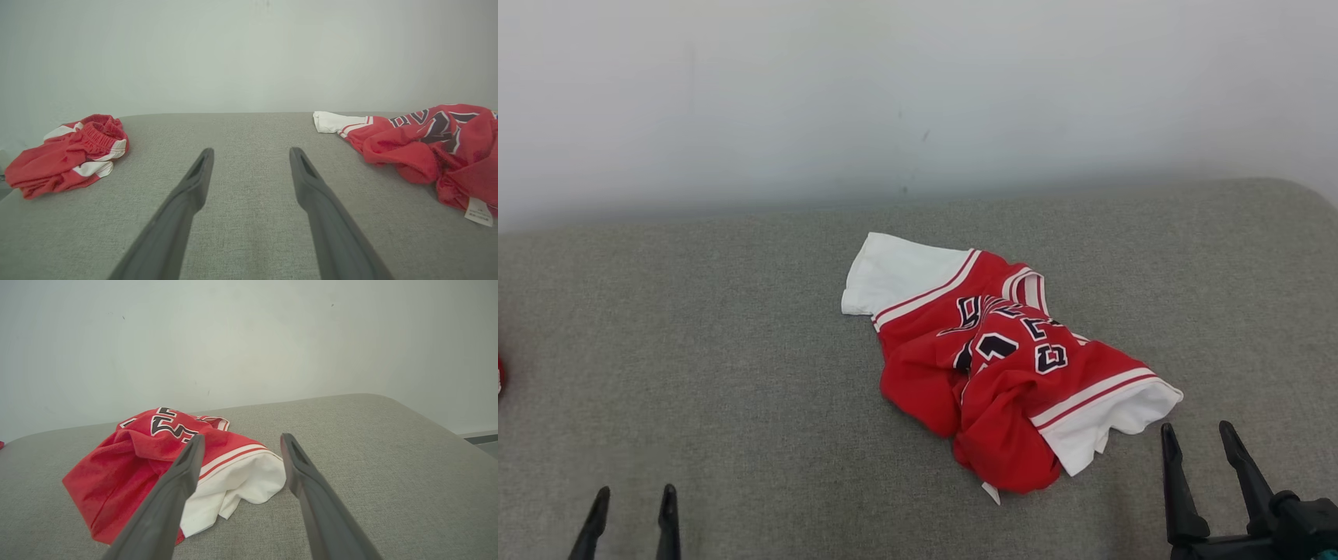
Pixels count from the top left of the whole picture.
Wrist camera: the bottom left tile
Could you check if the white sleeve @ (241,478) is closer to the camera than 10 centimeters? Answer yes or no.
no

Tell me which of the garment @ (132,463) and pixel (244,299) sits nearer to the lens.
That would be the garment @ (132,463).

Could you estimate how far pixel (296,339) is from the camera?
Depth: 54.0 centimeters.

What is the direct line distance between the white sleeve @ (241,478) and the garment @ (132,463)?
Around 11.2 centimeters, point to point.

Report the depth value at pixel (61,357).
It's about 56.3 centimeters away.

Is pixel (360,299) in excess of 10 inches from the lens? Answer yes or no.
yes

